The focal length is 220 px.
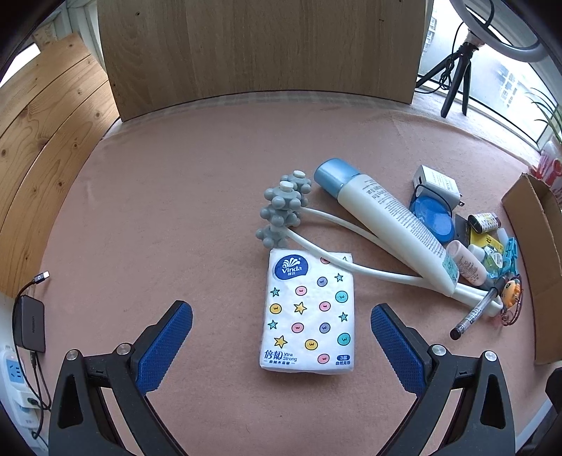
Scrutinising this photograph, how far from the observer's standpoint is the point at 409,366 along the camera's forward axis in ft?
0.208

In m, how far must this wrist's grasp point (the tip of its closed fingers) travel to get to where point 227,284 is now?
0.046

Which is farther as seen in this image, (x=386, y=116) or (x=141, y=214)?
(x=386, y=116)

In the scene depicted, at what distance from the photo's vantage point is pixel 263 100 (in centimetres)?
27.4

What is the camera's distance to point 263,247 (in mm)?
165

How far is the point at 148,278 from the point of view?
15.4cm

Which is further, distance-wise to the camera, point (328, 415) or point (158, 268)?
point (158, 268)

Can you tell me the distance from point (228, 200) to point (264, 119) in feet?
0.439

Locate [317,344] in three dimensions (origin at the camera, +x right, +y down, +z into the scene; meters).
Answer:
(0.019, 0.058, 0.108)

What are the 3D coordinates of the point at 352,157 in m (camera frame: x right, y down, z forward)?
(0.075, -0.087, 0.211)

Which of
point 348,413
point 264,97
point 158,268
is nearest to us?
point 348,413

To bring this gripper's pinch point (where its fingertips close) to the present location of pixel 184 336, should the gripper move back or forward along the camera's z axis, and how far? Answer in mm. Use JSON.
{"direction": "back", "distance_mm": 34}

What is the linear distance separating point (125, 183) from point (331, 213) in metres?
0.238

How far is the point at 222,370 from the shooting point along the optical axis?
0.407 feet

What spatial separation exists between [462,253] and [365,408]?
141 millimetres

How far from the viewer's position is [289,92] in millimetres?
288

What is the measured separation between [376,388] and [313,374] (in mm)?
48

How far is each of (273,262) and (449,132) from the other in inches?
14.76

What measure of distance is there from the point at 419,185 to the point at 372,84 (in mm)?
232

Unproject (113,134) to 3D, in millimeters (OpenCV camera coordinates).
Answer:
(-312, -194, 272)

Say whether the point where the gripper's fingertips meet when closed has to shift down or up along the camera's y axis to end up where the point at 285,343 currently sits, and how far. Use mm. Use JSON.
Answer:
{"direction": "down", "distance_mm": 22}

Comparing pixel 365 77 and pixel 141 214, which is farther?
pixel 365 77

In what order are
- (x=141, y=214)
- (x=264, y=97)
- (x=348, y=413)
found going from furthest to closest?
(x=264, y=97)
(x=141, y=214)
(x=348, y=413)

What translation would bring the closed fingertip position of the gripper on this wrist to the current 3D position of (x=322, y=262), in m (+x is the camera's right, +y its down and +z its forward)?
(0.025, -0.020, 0.000)

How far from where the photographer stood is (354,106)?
0.879 ft

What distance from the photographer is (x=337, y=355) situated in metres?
0.105

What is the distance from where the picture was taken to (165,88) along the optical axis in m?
0.261
